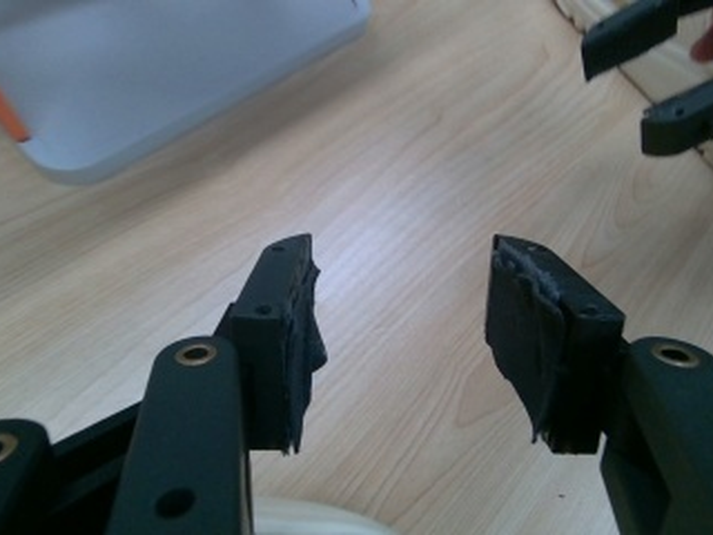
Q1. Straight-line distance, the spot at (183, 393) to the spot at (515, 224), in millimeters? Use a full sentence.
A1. Measured in 3D, the distance from the spot at (183, 393) to the spot at (515, 224) is 257 mm.

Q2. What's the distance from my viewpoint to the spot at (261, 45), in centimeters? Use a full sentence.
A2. Relative to the camera, the spot at (261, 45) sits at a depth of 30.1 cm.

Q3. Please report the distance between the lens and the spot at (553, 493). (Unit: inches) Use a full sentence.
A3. From the viewpoint of this photo, the spot at (553, 493) is 8.6 in away.

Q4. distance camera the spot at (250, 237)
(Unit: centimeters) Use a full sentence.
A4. From the viewpoint of this photo, the spot at (250, 237) is 24.8 cm away.

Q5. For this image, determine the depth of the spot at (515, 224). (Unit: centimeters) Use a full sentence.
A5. In this image, the depth of the spot at (515, 224) is roughly 28.9 cm.

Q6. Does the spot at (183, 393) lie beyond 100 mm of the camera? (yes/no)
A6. No

